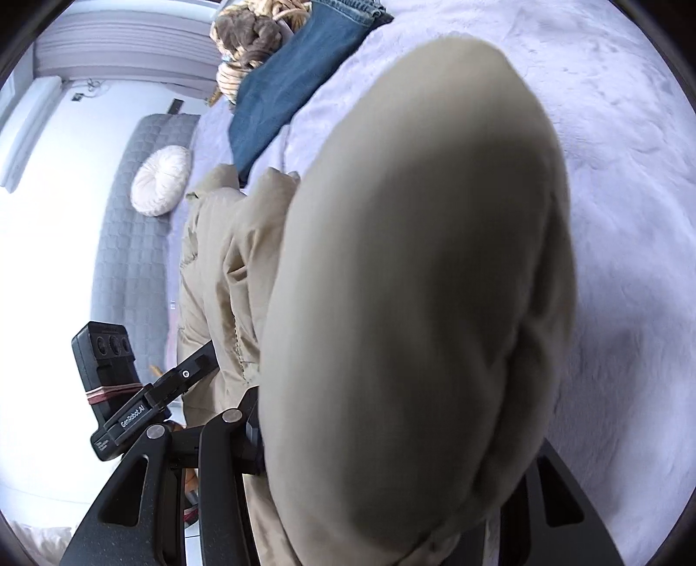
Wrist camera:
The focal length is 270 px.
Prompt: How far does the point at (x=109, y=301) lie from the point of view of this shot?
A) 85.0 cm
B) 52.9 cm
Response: A) 85.0 cm

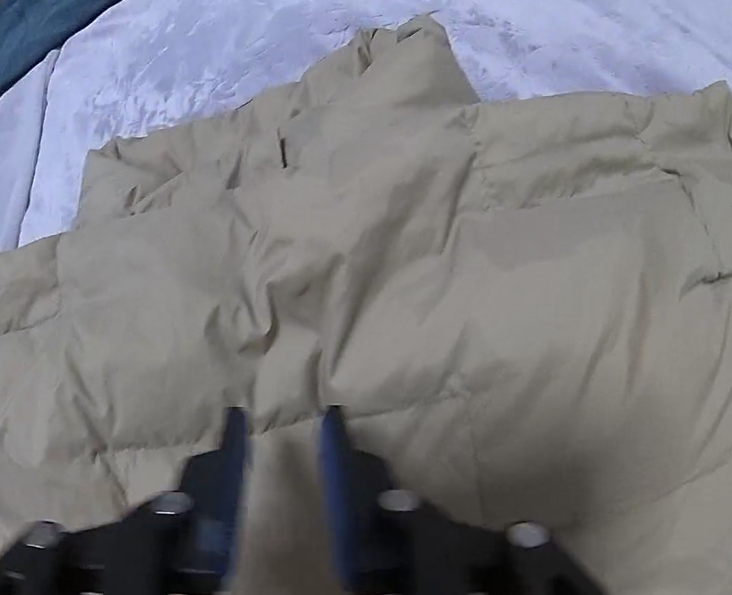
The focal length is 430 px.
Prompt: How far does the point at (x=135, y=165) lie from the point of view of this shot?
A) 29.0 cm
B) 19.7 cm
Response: B) 19.7 cm

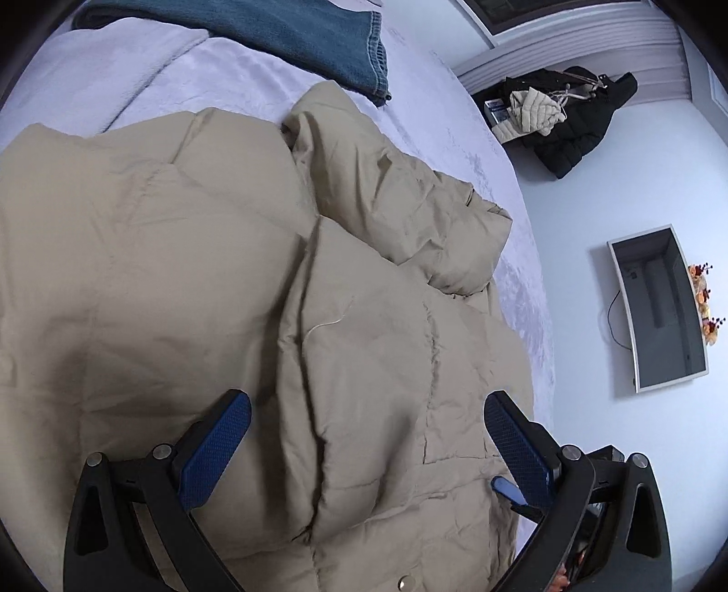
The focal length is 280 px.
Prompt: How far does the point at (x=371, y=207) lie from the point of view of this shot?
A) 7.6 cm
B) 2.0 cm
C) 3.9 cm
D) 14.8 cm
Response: D) 14.8 cm

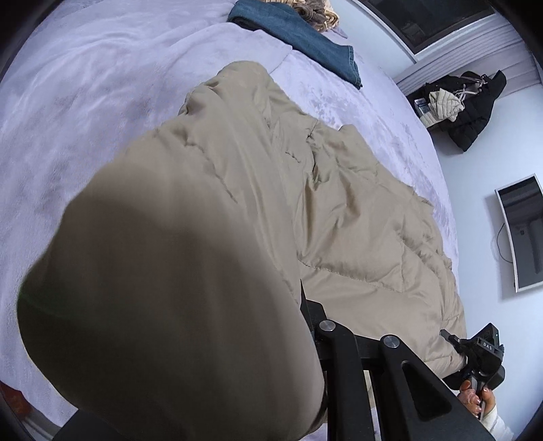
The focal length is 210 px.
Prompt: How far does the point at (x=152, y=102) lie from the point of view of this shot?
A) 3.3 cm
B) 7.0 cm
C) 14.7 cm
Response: C) 14.7 cm

